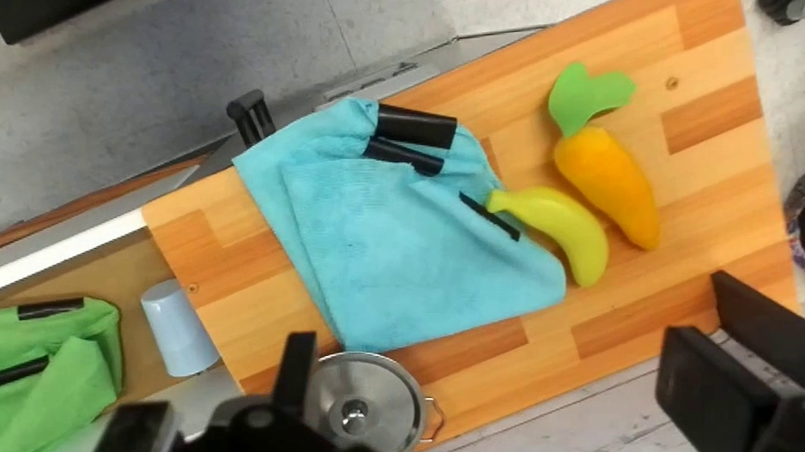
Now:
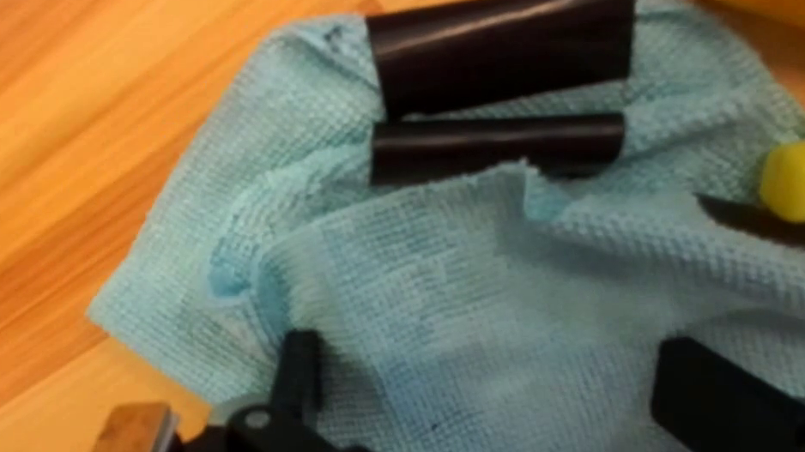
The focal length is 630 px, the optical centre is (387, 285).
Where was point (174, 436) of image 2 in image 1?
on the gripper
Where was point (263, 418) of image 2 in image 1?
on the gripper
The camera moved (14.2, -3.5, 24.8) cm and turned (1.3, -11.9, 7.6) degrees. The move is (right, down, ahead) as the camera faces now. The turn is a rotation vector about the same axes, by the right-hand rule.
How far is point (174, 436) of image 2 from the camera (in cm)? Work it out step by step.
Match in image 1: it moves with the camera, so can't triangulate
Depth by eye ≈ 10.9 cm
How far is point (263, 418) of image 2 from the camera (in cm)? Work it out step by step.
Match in image 1: it moves with the camera, so can't triangulate
Depth by eye ≈ 11.4 cm
